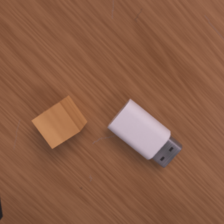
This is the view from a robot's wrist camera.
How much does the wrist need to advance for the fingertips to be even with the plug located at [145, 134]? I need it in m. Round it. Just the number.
0.06

